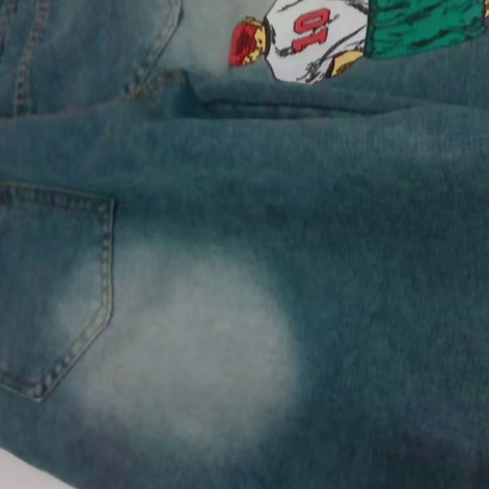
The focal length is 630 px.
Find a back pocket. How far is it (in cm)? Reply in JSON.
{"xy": [54, 232], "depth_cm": 36.3}
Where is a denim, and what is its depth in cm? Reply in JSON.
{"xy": [358, 283], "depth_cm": 26.0}
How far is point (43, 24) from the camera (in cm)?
42.2
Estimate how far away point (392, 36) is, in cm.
28.2
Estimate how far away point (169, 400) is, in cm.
29.4
